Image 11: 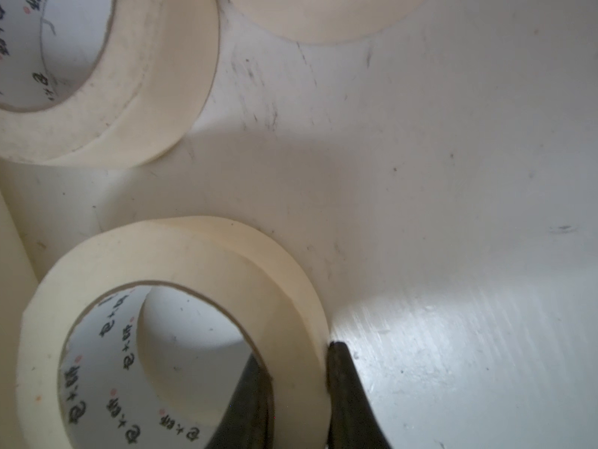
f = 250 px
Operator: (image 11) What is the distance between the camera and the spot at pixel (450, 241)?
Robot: ~11 cm
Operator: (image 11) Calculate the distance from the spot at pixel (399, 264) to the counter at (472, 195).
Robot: ~4 cm
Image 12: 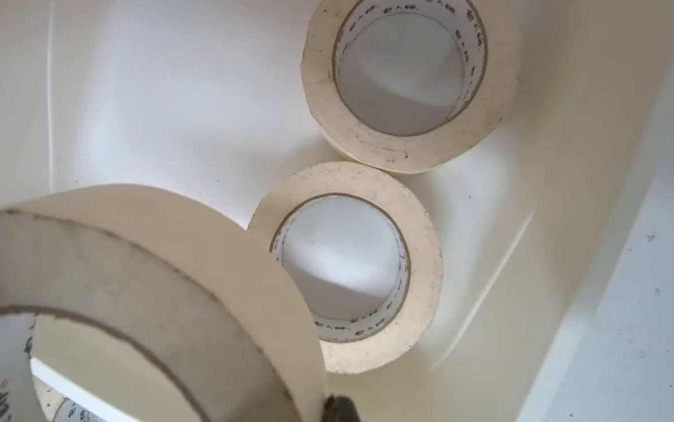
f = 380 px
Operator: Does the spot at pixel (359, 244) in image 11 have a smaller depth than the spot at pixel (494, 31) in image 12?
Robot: yes
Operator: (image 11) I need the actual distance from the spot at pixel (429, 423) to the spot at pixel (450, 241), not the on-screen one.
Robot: ~8 cm
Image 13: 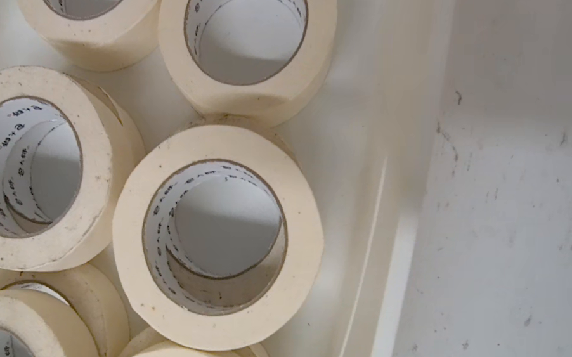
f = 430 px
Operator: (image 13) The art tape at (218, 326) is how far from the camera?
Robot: ~22 cm
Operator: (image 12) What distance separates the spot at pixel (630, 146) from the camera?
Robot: ~18 cm
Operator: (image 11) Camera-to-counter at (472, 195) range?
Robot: ~11 cm
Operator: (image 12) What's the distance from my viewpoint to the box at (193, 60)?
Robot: ~26 cm
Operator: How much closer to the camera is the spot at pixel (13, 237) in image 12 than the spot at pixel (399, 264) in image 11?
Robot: 6 cm
